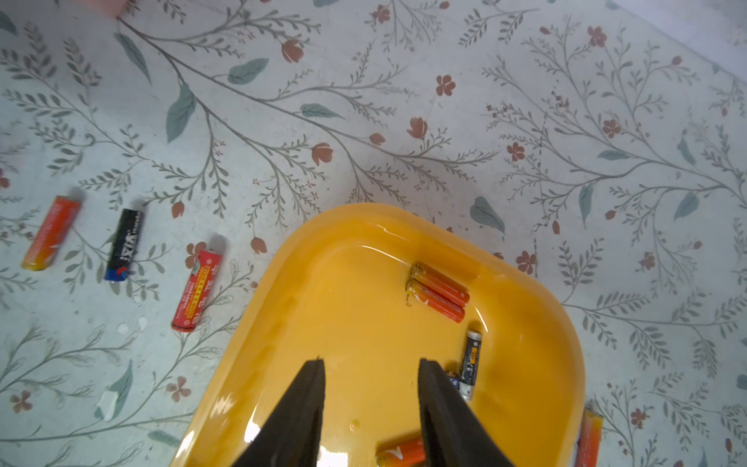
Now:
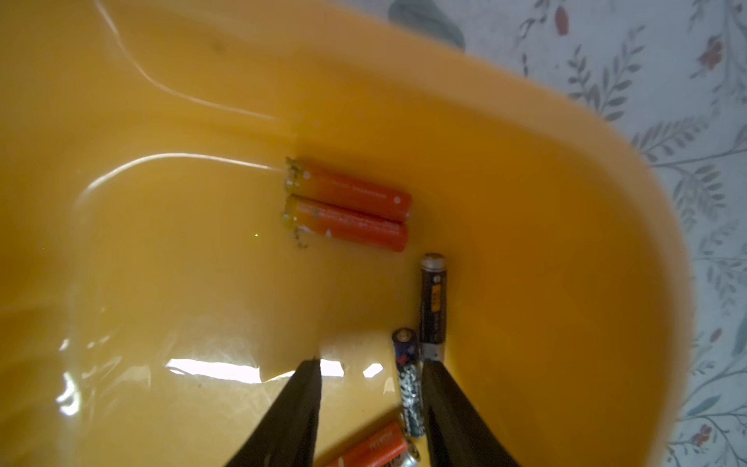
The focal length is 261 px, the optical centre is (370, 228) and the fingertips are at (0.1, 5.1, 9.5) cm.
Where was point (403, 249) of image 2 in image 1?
[460, 321]
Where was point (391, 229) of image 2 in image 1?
[457, 309]
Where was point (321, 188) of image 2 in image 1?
[428, 279]
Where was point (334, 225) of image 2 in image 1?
[430, 298]
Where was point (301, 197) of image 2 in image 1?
[417, 280]
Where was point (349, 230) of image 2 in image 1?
[436, 303]
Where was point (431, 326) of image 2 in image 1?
[468, 372]
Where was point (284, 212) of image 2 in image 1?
[408, 286]
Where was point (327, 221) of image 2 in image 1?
[427, 296]
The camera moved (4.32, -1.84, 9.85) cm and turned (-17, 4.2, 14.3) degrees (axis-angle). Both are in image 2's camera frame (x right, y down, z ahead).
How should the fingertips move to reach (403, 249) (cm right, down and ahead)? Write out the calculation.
In image 1: (460, 321)
Lens distortion: small
With the camera's turn undone = (460, 321) rotated by (17, -4.2, -14.3) degrees = (445, 219)
Disparity in x = 445 - 403 = 42 px
Pixels from centre = 445 - 370 = 75 px
Depth = (focal length * move right - pixels from centre * move ahead) / disparity = (261 * 4.32 - 75 * 9.85) / 42 = (1127.52 - 738.75) / 42 = 388.77 / 42 = 9.3 cm
Right of the camera = (x - centre x) * depth / focal length = (403 - 370) * 9.3 / 261 = 1.2 cm
Down from the camera = (y - centre y) * depth / focal length = (249 - 228) * 9.3 / 261 = 0.7 cm
From the fingertips = (right, down, depth) - fingertips = (1.2, 0.7, 9.3) - (0.1, 5.1, 9.5) = (1.1, -4.4, -0.2) cm
Would closing now pinch that exact spot? no
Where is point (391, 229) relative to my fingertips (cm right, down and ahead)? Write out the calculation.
In image 1: (457, 309)
Lens distortion: small
With the camera's turn undone = (457, 309) rotated by (17, -4.2, -14.3) degrees = (441, 209)
Disparity in x = 441 - 391 = 50 px
Pixels from centre = 441 - 370 = 71 px
Depth = (focal length * move right - pixels from centre * move ahead) / disparity = (261 * 4.32 - 71 * 9.85) / 50 = (1127.52 - 699.35) / 50 = 428.17 / 50 = 8.6 cm
Right of the camera = (x - centre x) * depth / focal length = (391 - 370) * 8.6 / 261 = 0.7 cm
Down from the camera = (y - centre y) * depth / focal length = (229 - 228) * 8.6 / 261 = 0.0 cm
From the fingertips = (right, down, depth) - fingertips = (0.7, 0.0, 8.6) - (0.1, 5.1, 9.5) = (0.6, -5.1, -0.9) cm
Would closing now pinch that exact spot? no
